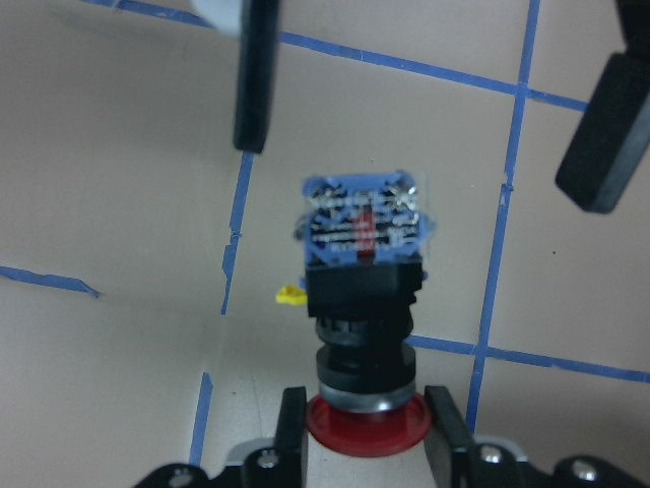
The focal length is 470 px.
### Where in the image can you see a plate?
No plate in this image.

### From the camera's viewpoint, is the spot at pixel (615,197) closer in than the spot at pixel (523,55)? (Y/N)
Y.

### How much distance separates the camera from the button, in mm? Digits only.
120

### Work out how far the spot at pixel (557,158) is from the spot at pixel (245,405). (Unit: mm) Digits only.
367

